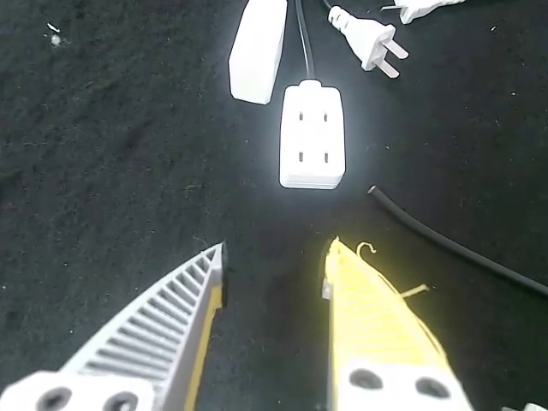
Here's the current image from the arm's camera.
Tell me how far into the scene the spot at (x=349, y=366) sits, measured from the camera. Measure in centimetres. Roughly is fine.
7 centimetres
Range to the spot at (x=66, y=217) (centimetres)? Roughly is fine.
19 centimetres
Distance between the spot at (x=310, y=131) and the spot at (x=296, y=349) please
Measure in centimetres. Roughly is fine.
10 centimetres
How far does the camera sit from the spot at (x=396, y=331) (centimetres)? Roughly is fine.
8 centimetres
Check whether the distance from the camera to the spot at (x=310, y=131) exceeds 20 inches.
no
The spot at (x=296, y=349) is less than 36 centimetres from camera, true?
yes
